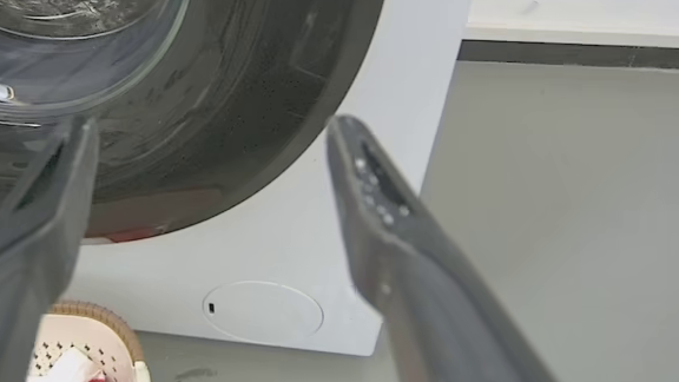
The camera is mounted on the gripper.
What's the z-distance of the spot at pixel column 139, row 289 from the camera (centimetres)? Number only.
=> 57.8
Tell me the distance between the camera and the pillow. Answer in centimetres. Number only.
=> Not in the image
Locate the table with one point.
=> Can't see any table
